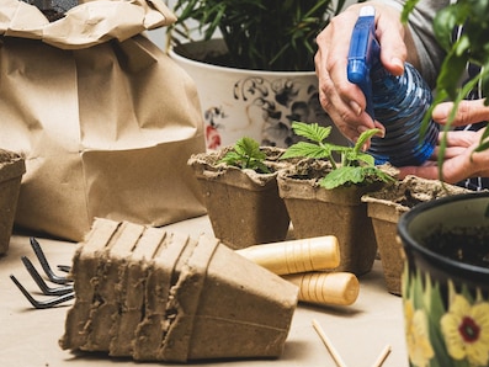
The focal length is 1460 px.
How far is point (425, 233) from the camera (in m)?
0.983
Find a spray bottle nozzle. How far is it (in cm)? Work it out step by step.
Pixel: (363, 53)
Endpoints: (365, 6), (370, 116)
Apparent size = √((370 - 365)² + (116 - 6)²) = 110 px
Real size ≈ 10.4 cm
Distance from the camera = focal length · real size / apparent size = 1460 · 10.4 / 110 = 138.0 cm
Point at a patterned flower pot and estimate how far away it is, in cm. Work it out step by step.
Pixel: (249, 97)
Endpoints: (169, 53), (331, 125)
Apparent size = √((331 - 169)² + (125 - 53)²) = 177 px
Real size ≈ 22.0 cm
Distance from the camera = focal length · real size / apparent size = 1460 · 22.0 / 177 = 181.5 cm
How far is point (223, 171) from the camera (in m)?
1.328
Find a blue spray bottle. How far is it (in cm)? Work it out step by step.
Pixel: (391, 99)
Endpoints: (359, 14), (419, 164)
Apparent size = √((419 - 359)² + (164 - 14)²) = 162 px
Real size ≈ 15.6 cm
Distance from the camera = focal length · real size / apparent size = 1460 · 15.6 / 162 = 140.6 cm
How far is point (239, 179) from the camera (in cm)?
132.2
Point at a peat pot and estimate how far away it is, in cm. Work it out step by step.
Pixel: (242, 198)
Endpoints: (203, 153), (277, 240)
Apparent size = √((277 - 203)² + (240 - 153)²) = 114 px
Real size ≈ 10.5 cm
Distance from the camera = focal length · real size / apparent size = 1460 · 10.5 / 114 = 134.5 cm
